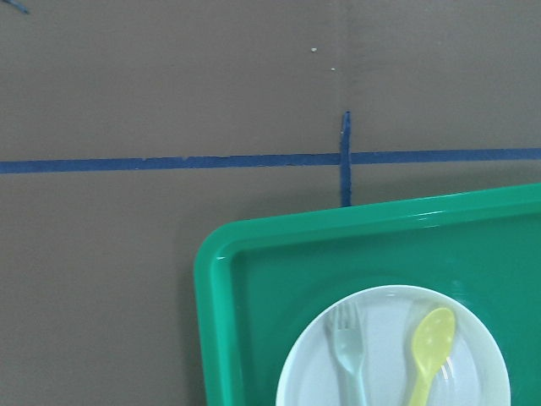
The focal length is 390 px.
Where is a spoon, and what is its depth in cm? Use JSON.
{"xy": [434, 333], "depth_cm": 31.9}
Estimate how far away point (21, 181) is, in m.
0.318
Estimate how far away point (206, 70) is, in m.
0.328
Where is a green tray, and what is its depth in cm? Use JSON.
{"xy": [271, 272], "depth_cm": 32.4}
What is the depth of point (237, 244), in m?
0.302
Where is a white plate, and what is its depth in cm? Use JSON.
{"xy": [472, 380], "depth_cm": 32.4}
